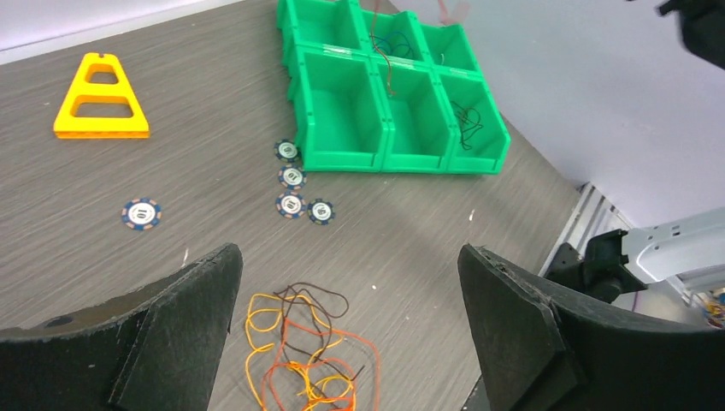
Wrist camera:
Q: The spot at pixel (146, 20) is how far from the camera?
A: About 55.5 cm.
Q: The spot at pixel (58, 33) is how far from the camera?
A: About 48.9 cm.
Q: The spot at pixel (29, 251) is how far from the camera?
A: About 37.6 cm.
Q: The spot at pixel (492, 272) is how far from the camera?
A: About 11.4 cm.
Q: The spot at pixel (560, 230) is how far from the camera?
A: About 71.4 cm.
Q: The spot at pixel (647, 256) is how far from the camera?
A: About 49.1 cm.
